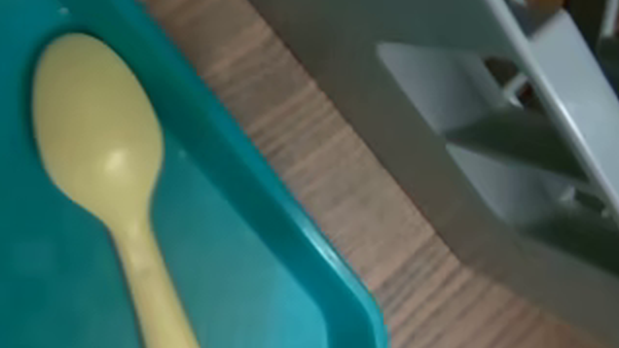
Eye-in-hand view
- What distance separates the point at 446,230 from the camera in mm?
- 222 mm
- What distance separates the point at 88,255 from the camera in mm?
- 186 mm
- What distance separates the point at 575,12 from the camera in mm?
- 214 mm
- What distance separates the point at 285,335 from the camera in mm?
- 221 mm
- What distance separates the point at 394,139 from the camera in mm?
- 184 mm
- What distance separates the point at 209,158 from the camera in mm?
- 186 mm
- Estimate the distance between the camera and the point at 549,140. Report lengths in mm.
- 131 mm
